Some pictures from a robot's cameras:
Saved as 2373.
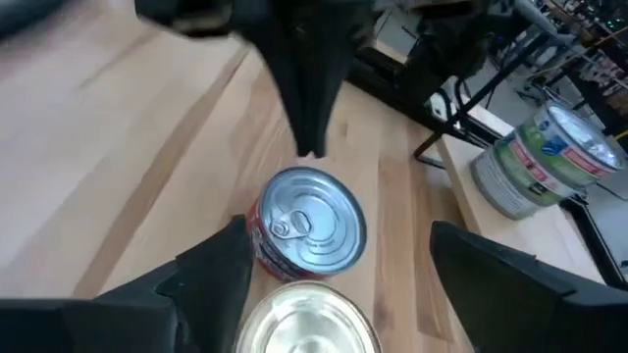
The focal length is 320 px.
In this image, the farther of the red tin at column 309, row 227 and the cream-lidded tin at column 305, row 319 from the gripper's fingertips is the red tin.
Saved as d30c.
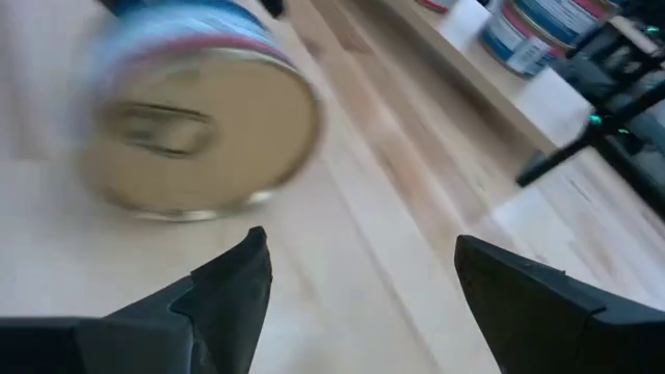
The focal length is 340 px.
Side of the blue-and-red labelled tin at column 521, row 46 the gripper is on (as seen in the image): left
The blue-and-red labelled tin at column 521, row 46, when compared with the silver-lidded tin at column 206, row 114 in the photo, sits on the right.
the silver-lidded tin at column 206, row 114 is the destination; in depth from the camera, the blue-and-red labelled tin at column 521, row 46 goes closer
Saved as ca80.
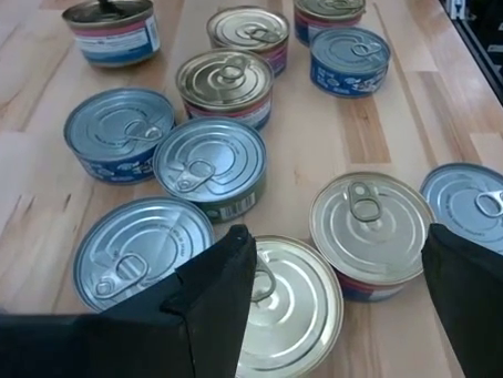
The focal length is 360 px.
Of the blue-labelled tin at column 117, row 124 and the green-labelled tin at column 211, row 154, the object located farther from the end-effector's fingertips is the blue-labelled tin.
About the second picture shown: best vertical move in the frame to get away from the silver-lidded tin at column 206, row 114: down
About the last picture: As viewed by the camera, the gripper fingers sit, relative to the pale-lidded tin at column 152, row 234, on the right.
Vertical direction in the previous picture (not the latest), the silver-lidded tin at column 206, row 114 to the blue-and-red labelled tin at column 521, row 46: up.
